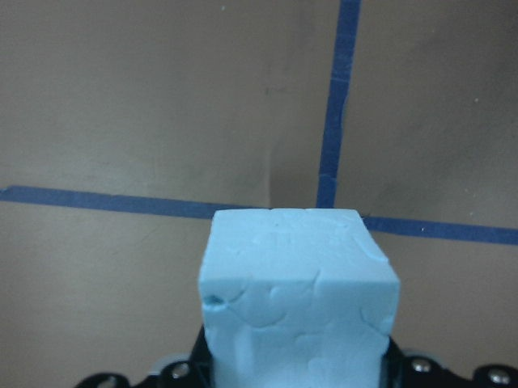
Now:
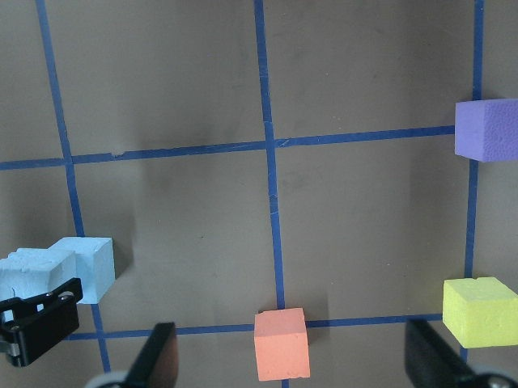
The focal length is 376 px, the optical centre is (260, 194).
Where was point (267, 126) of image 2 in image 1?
[325, 185]
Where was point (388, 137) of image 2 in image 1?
out of view
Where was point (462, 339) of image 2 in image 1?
out of view
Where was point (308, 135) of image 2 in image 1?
[405, 216]
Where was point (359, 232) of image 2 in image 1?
out of view
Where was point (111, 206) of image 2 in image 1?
out of view
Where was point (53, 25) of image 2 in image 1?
out of view
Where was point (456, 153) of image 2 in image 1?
out of view
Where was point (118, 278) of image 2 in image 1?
out of view
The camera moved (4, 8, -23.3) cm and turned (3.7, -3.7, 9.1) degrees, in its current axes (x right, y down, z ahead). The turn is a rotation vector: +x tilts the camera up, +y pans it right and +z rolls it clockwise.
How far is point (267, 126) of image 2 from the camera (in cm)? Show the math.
In image 1: (325, 185)
Lens distortion: small
With the camera's turn undone = (325, 185) rotated by (-3.7, 3.7, -9.1) degrees = (350, 197)
Disparity in x = 350 − 267 = 83 px
Pixels from centre = 350 − 260 = 90 px
Depth = (focal length × move right − pixels from centre × move ahead) / disparity = (376 × 4 − 90 × (-23.3)) / 83 = (1504 − (-2097)) / 83 = 3601 / 83 = 43.4 cm
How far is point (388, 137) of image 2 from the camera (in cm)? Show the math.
In image 1: out of view, so can't triangulate
Depth ≈ 43.4 cm
